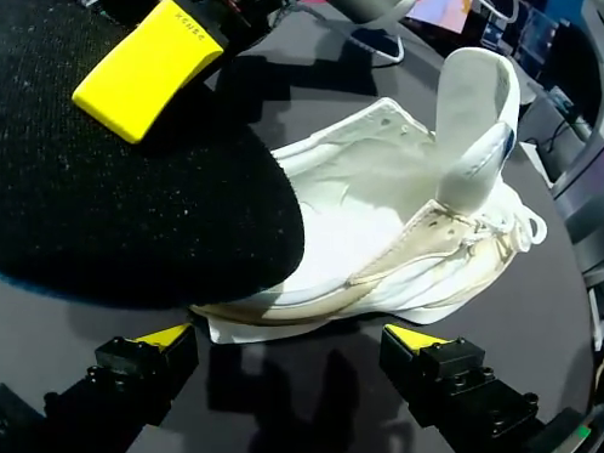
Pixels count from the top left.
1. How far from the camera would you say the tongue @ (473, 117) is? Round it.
9 cm
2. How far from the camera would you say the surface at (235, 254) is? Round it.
6 cm
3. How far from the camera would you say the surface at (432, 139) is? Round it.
12 cm
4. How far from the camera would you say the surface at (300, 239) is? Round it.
10 cm
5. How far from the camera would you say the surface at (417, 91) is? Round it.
33 cm
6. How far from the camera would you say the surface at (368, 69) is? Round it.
35 cm
